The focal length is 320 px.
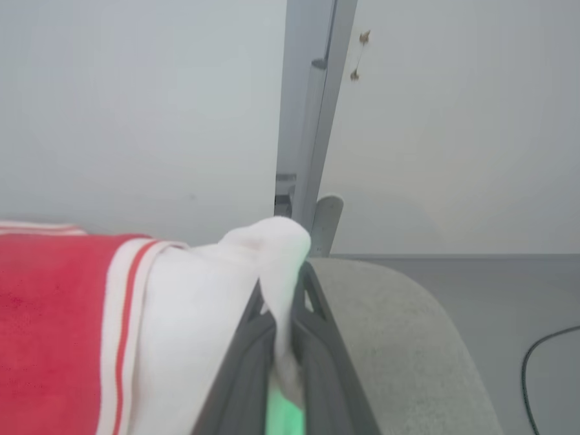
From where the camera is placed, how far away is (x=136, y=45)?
28.0 centimetres

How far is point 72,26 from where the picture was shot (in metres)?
0.258

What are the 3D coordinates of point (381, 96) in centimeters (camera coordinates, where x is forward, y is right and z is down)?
(42.7, 12.2, -16.1)

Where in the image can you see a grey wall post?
[313,113]

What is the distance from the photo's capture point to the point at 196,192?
1.367ft

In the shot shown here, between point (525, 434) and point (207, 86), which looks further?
point (525, 434)

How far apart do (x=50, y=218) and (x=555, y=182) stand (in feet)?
2.819

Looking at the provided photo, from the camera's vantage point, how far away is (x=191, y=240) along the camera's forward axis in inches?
18.96

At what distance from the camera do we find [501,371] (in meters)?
0.654

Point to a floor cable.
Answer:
(569, 329)

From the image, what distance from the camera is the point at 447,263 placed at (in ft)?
2.701

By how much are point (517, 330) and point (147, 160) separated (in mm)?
825

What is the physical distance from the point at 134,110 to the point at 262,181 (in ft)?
0.574

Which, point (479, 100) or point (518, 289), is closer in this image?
point (479, 100)

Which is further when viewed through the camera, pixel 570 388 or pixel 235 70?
pixel 570 388

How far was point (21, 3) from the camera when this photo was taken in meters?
0.238

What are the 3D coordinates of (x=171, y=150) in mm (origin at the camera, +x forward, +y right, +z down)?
(366, -138, -78)

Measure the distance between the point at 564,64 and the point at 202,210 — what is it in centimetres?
54.9

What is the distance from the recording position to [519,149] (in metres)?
0.546
